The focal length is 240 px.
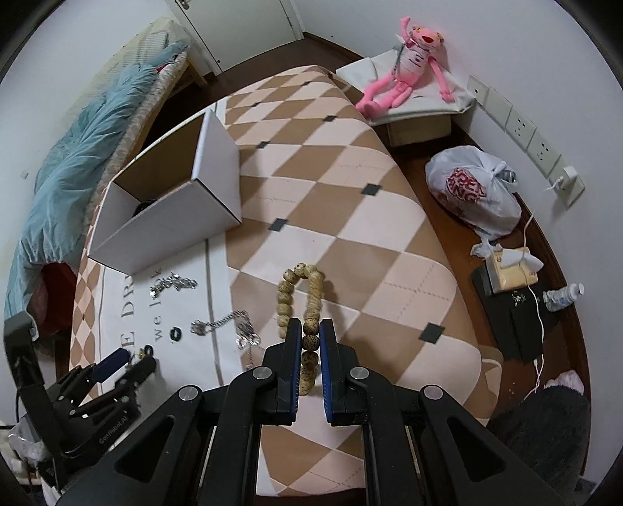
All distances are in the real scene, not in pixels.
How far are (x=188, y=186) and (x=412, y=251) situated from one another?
0.557ft

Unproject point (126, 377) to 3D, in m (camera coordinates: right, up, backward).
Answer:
(-0.162, -0.099, -0.148)

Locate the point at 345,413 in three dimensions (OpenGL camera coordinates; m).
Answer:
(0.010, -0.044, -0.061)

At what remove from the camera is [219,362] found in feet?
0.563

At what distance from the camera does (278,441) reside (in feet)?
0.451

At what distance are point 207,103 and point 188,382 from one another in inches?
74.98

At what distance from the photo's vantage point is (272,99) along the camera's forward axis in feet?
0.965

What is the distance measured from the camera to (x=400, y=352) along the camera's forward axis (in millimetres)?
140

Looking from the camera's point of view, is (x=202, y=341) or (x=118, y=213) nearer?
(x=202, y=341)

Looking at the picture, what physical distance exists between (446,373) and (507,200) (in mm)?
556

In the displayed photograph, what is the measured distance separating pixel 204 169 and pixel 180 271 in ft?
0.356

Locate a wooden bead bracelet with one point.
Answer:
[308,288]

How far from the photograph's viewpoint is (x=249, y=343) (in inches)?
6.75

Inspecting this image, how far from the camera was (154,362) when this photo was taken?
186mm

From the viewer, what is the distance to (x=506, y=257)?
0.423 metres

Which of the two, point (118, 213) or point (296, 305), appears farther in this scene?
point (118, 213)

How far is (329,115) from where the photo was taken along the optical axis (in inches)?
9.46

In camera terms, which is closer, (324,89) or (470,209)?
(324,89)
